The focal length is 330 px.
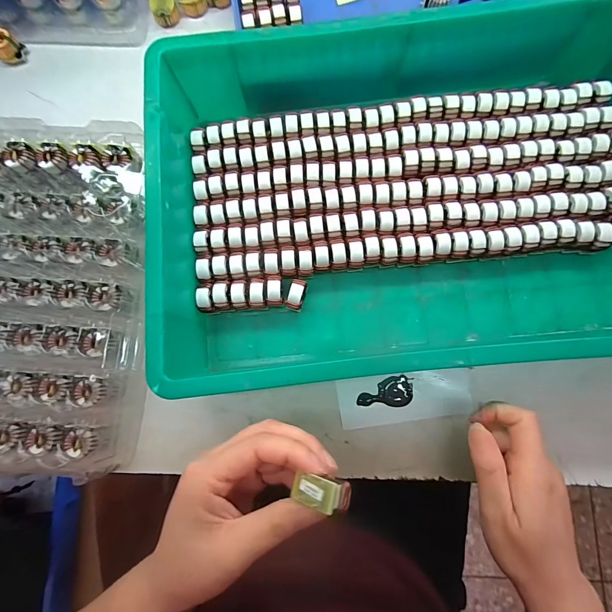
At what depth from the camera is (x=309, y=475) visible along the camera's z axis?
169 mm

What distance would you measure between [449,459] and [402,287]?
154 mm

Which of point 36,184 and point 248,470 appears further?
point 36,184

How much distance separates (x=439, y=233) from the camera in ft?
0.930

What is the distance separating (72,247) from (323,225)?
23.0 centimetres

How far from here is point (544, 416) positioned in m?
0.288

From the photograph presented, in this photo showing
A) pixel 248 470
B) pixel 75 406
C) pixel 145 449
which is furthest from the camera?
pixel 145 449

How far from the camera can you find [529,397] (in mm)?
289

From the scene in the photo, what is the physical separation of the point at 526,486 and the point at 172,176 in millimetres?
340

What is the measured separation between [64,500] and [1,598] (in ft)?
0.831

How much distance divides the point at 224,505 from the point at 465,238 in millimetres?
267

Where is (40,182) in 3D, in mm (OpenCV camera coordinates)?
(-249, -116, 306)

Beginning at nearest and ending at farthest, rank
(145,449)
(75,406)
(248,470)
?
1. (248,470)
2. (75,406)
3. (145,449)

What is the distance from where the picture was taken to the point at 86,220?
0.301 m

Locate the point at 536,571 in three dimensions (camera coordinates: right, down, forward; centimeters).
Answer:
(14.1, 16.3, 20.0)

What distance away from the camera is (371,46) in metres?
0.310

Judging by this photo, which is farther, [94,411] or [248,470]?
[94,411]

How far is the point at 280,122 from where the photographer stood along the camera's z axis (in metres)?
0.310

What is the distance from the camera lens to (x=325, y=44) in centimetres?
30.5

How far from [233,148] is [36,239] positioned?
0.656 feet

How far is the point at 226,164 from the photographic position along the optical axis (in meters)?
0.308

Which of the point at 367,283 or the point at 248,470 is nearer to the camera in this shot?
the point at 248,470

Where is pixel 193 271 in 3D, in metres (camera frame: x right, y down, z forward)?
(-0.098, -0.030, 0.287)
